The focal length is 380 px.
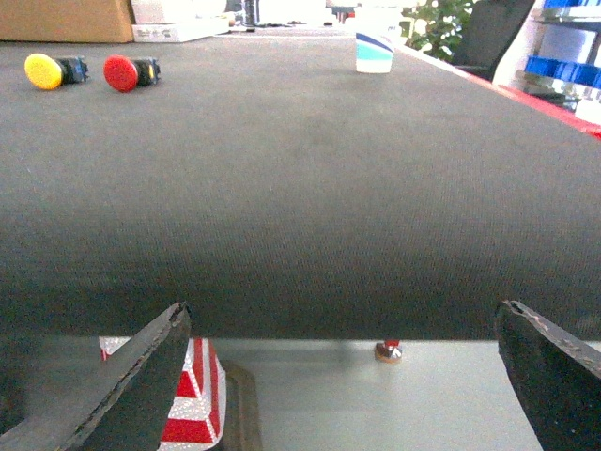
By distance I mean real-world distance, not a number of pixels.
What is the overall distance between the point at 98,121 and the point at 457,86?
43.6 cm

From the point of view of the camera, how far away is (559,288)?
20.5cm

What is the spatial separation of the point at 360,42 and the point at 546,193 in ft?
1.497

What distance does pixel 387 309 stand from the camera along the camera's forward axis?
208mm

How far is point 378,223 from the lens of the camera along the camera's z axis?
203 mm

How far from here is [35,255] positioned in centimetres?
19.6

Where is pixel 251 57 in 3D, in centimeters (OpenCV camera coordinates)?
(-11.5, -36.1, 77.1)

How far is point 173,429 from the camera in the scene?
0.739 m

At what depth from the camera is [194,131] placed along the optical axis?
1.057 feet

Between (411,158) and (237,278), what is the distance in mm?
154

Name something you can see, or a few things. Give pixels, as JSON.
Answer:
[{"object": "steel rack", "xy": [565, 65]}]

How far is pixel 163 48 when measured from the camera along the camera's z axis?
0.942m

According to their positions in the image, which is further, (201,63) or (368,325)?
(201,63)

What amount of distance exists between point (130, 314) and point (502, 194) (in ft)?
0.738

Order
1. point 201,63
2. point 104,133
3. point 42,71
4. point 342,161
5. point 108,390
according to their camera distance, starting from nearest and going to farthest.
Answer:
1. point 108,390
2. point 342,161
3. point 104,133
4. point 42,71
5. point 201,63

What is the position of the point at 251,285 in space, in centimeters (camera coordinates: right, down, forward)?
(-3.0, 2.8, 20.2)

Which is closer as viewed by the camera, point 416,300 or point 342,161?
point 416,300

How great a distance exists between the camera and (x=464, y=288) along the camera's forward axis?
0.204 meters
